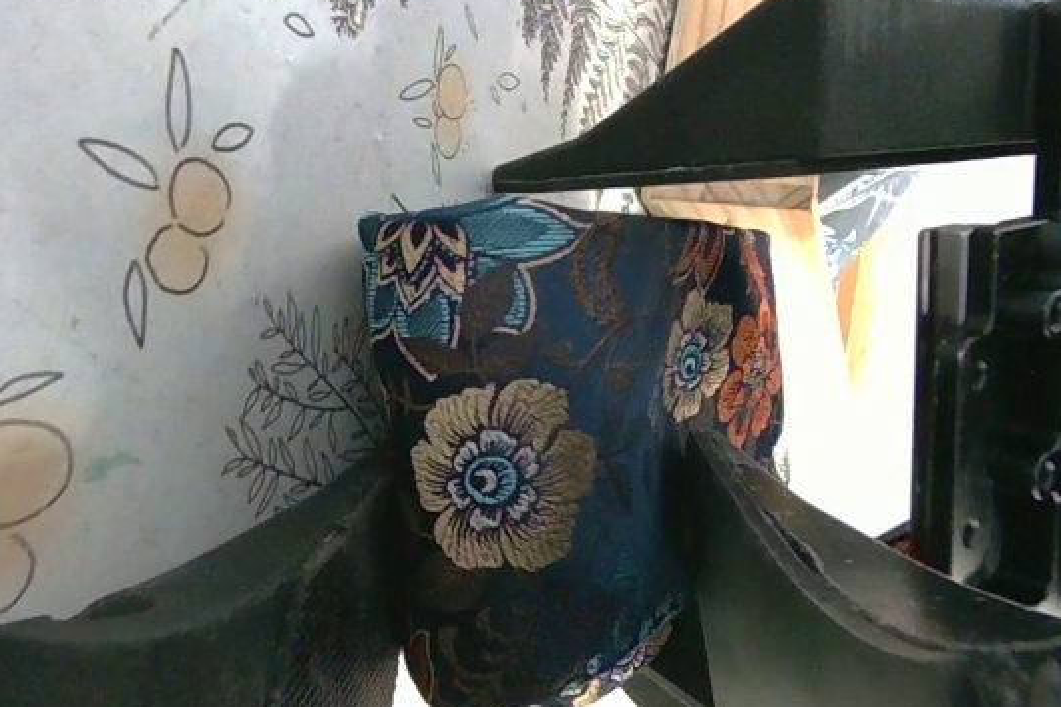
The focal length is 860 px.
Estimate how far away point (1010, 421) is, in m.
0.111
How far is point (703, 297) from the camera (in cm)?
13.4
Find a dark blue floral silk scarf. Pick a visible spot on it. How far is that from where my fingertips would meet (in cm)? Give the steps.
Where the fingertips would meet: pixel (556, 452), depth ≈ 14.9 cm
Dark blue floral silk scarf: pixel (574, 325), depth ≈ 11.8 cm
Forward = object depth - fingertip depth = 11.8 - 14.9 = -3.1 cm
Right of the fingertips ≈ 0.3 cm
Down from the fingertips ≈ -2.1 cm
Distance = √(forward² + right² + down²) = √((-3.1)² + 0.3² + (-2.1)²) = 3.8 cm
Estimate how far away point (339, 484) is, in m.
0.115
